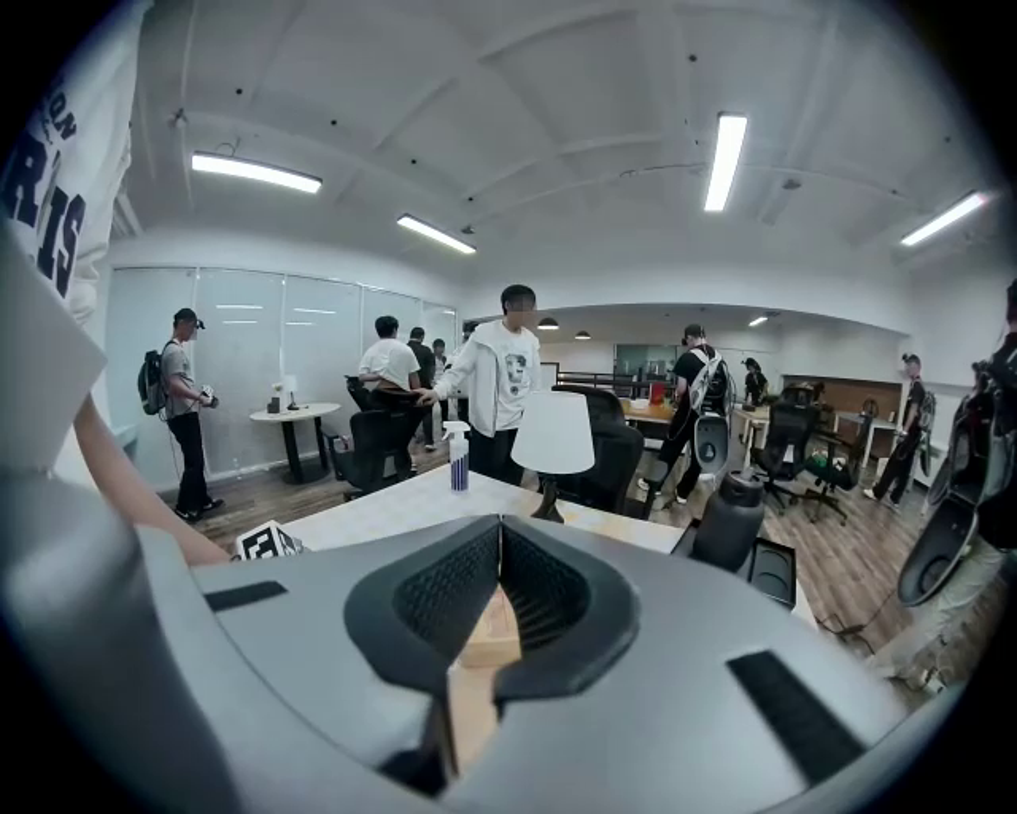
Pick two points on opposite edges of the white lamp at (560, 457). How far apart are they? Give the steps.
Physical size: about 19.3 cm
Endpoints: (512, 457), (593, 457)
Apparent size = 593 - 512 = 81 px
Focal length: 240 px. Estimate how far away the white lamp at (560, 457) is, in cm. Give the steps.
Depth = focal length * physical size / apparent size = 240 * 19.3 / 81 = 57.2 cm
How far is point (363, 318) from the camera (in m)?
3.084
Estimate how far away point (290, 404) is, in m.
2.127
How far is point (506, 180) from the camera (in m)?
2.525
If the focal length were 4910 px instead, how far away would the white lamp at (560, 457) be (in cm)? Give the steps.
Depth = focal length * physical size / apparent size = 4910 * 19.3 / 81 = 1169.9 cm
